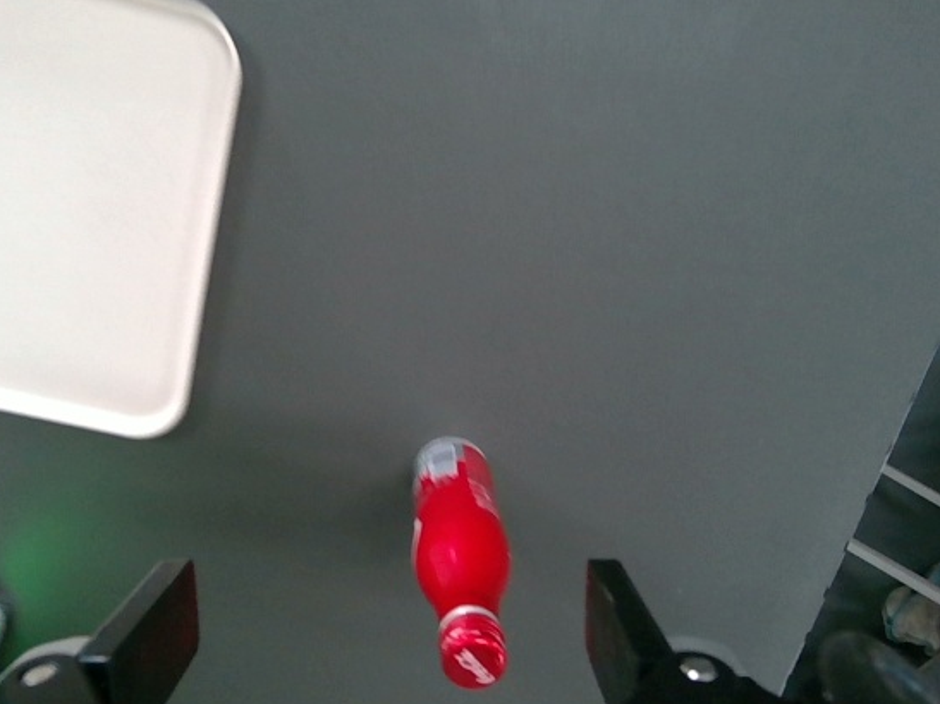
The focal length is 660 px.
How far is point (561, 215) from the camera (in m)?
0.42
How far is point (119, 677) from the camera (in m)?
0.11
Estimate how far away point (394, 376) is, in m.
0.44
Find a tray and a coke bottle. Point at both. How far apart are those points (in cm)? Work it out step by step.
Tray: at (21, 191), depth ~ 39.8 cm
Coke bottle: at (456, 558), depth ~ 32.4 cm
Difference in the image plane ~ 32.7 cm
Depth difference = 39.8 - 32.4 = 7.4 cm
Distance = sqrt(difference in the image plane**2 + depth difference**2) = sqrt(32.7**2 + 7.4**2) = 33.5 cm
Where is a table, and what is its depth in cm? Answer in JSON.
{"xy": [640, 191], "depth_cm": 42.4}
